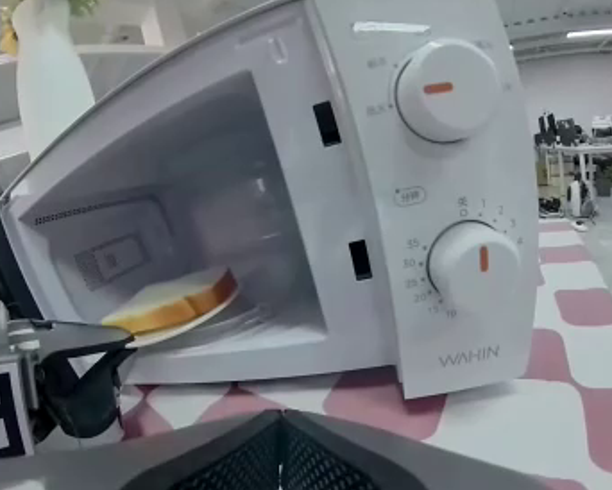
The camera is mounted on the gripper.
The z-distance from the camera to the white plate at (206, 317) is 218 mm.
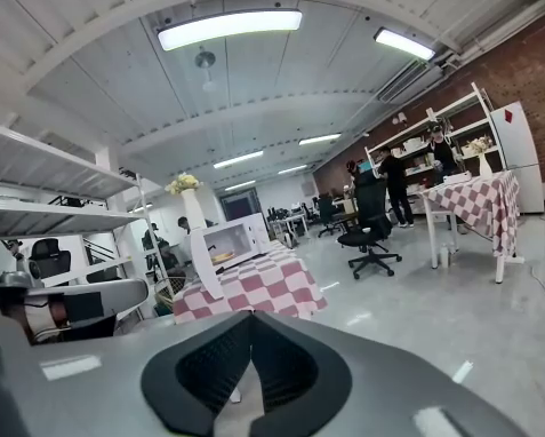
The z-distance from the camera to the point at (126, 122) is 1811 mm.
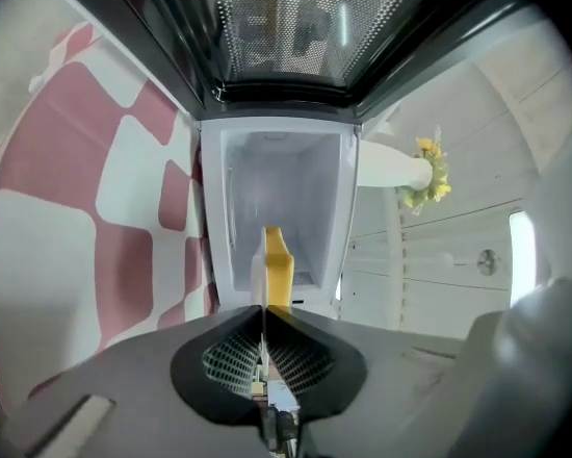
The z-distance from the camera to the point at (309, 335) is 63 mm.
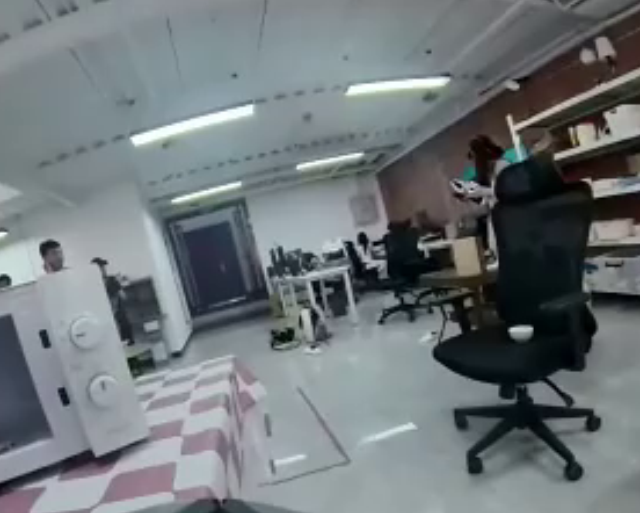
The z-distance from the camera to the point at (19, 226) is 3816 mm.
